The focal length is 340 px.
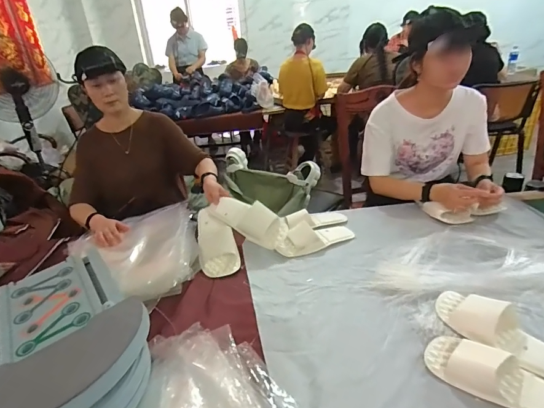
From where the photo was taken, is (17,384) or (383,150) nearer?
(17,384)

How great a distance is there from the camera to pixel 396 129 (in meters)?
1.164

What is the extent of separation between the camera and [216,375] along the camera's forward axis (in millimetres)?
586

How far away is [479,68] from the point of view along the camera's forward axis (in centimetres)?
226.0

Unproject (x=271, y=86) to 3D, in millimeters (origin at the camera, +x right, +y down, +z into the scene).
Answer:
(-15, -942, 2751)

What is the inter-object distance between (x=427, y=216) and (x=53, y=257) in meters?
1.132

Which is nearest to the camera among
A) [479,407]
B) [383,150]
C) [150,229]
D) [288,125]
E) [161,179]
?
[479,407]

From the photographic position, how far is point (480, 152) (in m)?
1.189

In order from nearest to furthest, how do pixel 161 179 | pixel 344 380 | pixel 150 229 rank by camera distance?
pixel 344 380
pixel 150 229
pixel 161 179

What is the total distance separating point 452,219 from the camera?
3.347 feet

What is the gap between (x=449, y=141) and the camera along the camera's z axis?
1177mm

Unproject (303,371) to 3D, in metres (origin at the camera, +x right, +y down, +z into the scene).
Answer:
(0.057, 0.311, 0.644)

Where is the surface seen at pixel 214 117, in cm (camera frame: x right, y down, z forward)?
(-47.0, -69.5, 269.3)

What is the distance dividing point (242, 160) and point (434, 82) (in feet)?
2.783

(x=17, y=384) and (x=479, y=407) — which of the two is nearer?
(x=17, y=384)

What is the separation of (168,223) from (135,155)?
0.403 metres

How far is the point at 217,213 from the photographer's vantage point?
3.345 feet

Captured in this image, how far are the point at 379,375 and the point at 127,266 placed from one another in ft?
2.129

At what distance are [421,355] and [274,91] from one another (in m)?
2.376

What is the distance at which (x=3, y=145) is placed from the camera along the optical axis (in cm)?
224.4

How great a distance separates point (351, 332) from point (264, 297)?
0.213 m

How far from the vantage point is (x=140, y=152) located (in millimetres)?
1256

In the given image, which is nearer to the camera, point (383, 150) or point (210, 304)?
point (210, 304)
